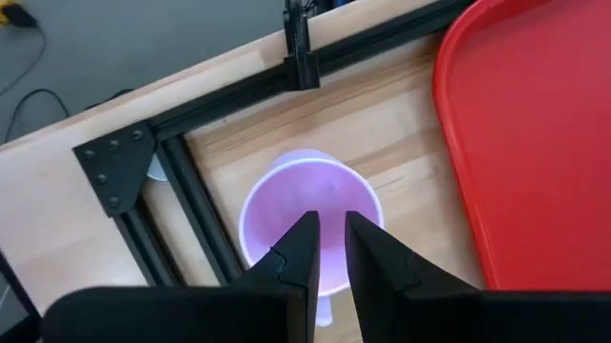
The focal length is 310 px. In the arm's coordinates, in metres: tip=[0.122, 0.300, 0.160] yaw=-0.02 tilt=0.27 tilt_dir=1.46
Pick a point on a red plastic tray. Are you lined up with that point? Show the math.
Red plastic tray: pixel (522, 87)
Spot straight below the gripper: (315, 182)
Gap right in the picture ≈ 0.182 m
Gap up in the picture ≈ 0.083 m
Picture right, in the arm's axes = (cos(yaw), sin(yaw)) = (cos(-0.02), sin(-0.02)) = (1.000, -0.020)
Picture up, in the arm's axes = (-sin(yaw), cos(yaw)) = (0.020, 1.000)
Move = gap right × picture right + gap up × picture up = 0.182 × (1.000, -0.020) + 0.083 × (0.020, 1.000) = (0.184, 0.079) m
Goal = tip + move = (0.122, 0.300) + (0.184, 0.079) = (0.306, 0.379) m
Distance to move = √(0.184² + 0.079²) = 0.200 m
Lined up (within 0.02 m)? 0.200 ≥ 0.02, so no
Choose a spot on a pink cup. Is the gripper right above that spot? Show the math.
Pink cup: pixel (308, 182)
Spot straight below the gripper: (315, 182)
Gap right in the picture ≈ -0.006 m
Gap up in the picture ≈ 0.000 m
Picture right, in the arm's axes = (cos(yaw), sin(yaw)) = (cos(-0.02), sin(-0.02)) = (1.000, -0.020)
Picture up, in the arm's axes = (-sin(yaw), cos(yaw)) = (0.020, 1.000)
Move = gap right × picture right + gap up × picture up = -0.006 × (1.000, -0.020) + 0.000 × (0.020, 1.000) = (-0.006, 0.000) m
Goal = tip + move = (0.122, 0.300) + (-0.006, 0.000) = (0.116, 0.300) m
Distance to move = √((-0.006)² + 0.000²) = 0.006 m
Lined up (within 0.02 m)? 0.006 < 0.02, so yes
